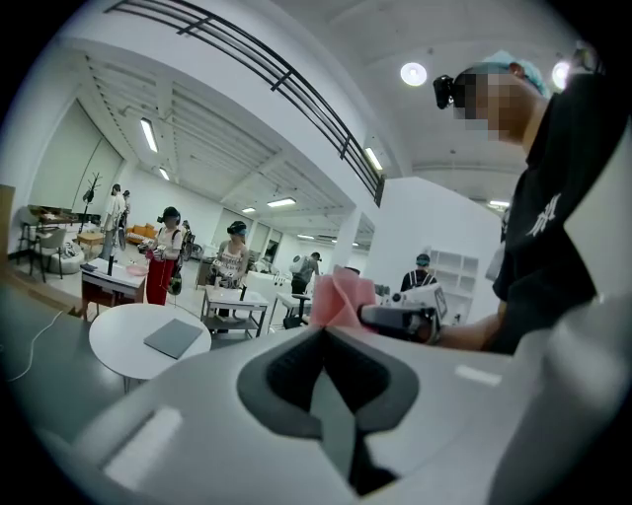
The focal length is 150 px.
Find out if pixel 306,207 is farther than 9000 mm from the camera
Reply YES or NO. NO
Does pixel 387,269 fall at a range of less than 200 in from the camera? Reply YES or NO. YES
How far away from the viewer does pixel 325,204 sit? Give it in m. Roughly 3.942 m.
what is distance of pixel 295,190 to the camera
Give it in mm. Roughly 3543 mm.
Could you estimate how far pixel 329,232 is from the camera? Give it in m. About 6.103 m from the camera.
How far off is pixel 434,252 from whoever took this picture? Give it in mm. Estimated at 2456 mm.
